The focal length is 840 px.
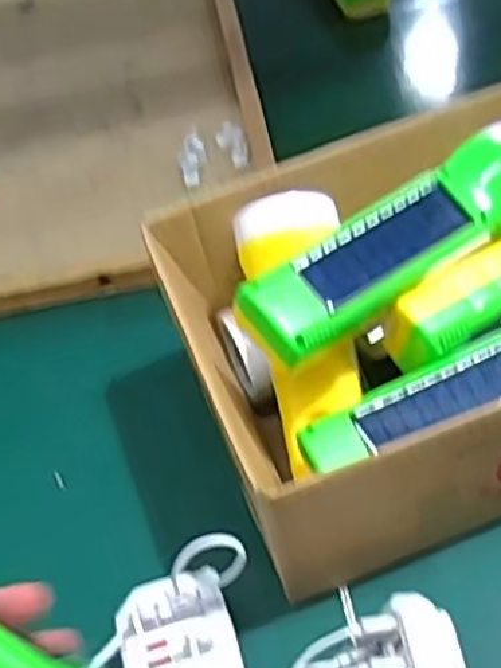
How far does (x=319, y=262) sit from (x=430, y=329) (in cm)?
5.8

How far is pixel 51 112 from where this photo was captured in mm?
706

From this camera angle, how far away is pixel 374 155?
45.9 cm

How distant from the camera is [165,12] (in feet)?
2.515

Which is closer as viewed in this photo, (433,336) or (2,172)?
(433,336)

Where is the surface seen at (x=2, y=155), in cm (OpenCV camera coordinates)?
(-18.1, -12.6, 67.9)

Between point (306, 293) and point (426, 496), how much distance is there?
0.106 metres

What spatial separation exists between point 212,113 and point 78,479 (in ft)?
1.018

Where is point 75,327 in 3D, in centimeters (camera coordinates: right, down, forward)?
(-10.8, -0.1, 54.8)

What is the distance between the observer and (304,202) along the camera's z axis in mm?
435

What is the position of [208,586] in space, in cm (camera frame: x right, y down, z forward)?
(-2.0, 12.2, 39.4)

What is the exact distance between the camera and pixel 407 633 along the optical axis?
342 millimetres

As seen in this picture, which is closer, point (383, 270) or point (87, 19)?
point (383, 270)

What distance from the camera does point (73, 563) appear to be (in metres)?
0.445

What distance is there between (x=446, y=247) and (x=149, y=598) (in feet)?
0.704

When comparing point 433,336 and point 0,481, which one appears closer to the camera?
point 433,336

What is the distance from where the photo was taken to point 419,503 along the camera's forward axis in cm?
37.5

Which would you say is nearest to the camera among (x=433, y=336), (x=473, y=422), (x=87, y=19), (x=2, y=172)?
(x=473, y=422)

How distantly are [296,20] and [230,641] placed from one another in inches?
23.76

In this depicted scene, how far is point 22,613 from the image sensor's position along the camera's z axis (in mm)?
269

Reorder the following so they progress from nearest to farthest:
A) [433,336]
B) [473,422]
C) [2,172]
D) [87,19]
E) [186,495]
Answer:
1. [473,422]
2. [433,336]
3. [186,495]
4. [2,172]
5. [87,19]

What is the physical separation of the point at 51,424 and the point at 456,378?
9.81 inches

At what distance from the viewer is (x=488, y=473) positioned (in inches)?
14.80
